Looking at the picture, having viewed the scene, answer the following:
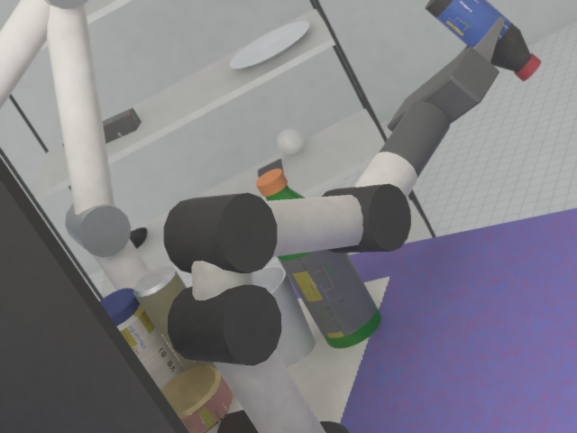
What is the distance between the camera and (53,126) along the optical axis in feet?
12.77

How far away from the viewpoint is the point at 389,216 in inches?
38.55

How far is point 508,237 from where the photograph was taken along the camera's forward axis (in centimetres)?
111.5

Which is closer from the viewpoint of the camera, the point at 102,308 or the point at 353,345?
the point at 102,308

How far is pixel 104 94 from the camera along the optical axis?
3863 mm

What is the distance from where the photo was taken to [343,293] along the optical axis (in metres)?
1.05

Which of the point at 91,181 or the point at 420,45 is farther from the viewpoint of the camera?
the point at 420,45

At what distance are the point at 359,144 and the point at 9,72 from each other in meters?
1.28

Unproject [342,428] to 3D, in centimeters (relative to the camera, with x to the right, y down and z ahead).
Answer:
(4.8, 18.9, 90.9)

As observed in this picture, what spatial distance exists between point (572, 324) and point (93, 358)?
509mm

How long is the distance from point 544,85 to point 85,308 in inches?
127.76

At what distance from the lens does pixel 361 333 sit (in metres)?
1.07

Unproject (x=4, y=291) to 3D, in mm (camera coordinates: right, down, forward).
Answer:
(-166, 44, 596)

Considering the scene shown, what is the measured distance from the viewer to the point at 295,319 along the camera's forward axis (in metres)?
1.09

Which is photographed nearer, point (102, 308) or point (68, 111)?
point (102, 308)

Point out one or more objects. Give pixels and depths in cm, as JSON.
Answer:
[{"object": "bottle", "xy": [325, 281], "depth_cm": 104.5}]

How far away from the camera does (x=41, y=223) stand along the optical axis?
54.6cm

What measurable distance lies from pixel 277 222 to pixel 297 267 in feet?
0.59
